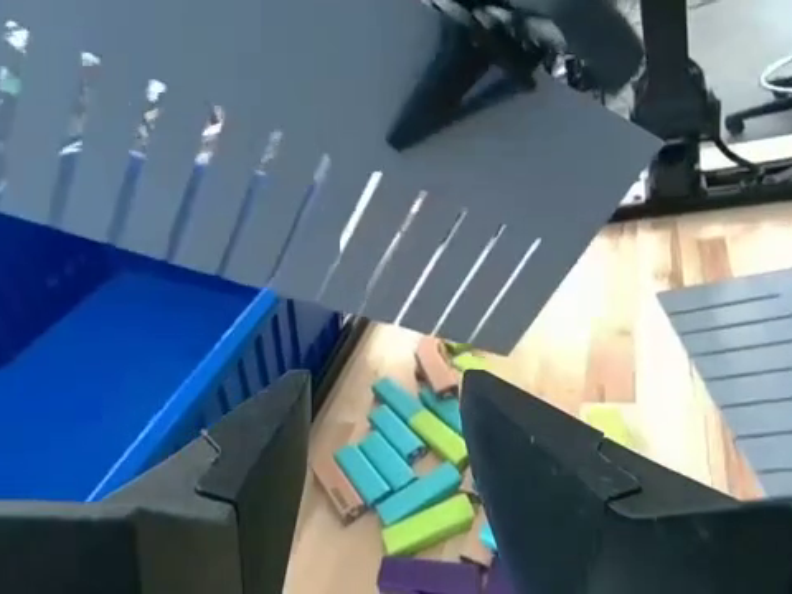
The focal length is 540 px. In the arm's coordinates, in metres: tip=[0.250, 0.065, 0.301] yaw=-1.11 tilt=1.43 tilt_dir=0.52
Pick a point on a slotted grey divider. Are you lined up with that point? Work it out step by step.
Slotted grey divider: at (309, 65)
Where the gripper would land if lowered straight down: below the image
Gap right in the image ≈ -0.010 m
Gap up in the image ≈ 0.201 m
Image right, in the arm's axes = (cos(yaw), sin(yaw)) = (cos(-1.11), sin(-1.11)) = (0.445, -0.896)
Image up, in the arm's axes = (-sin(yaw), cos(yaw)) = (0.896, 0.445)
Move = gap right * image right + gap up * image up = -0.010 * (0.445, -0.896) + 0.201 * (0.896, 0.445) = (0.176, 0.098) m
Target = tip + move = (0.250, 0.065) + (0.176, 0.098) = (0.426, 0.163) m
Distance to move = sqrt(0.176^2 + 0.098^2) = 0.201 m
Lined up (within 0.02 m)? 0.201 >= 0.02, so no
